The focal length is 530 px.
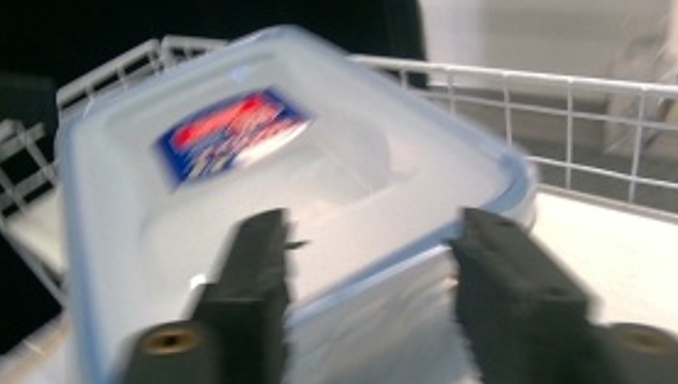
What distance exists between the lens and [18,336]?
1.230m

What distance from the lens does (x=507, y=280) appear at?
86 mm

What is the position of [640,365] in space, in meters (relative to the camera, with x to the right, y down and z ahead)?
(0.040, 0.023, 0.070)

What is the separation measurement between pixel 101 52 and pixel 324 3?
65.4 centimetres

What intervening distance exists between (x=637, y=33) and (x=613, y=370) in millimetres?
1604

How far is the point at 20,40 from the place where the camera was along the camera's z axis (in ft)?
3.560

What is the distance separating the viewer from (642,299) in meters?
0.397

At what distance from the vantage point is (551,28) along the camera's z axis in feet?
5.149

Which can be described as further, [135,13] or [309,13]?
[309,13]

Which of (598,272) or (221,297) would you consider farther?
(598,272)

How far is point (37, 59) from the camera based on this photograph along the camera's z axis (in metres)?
1.120

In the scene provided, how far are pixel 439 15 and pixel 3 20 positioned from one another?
1.279 m

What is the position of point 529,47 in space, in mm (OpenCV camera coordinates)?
(578, -436, 1648)

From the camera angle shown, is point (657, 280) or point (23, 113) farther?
point (657, 280)

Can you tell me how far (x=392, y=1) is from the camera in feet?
5.025

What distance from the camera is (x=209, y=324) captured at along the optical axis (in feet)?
0.246

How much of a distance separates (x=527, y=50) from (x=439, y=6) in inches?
13.02
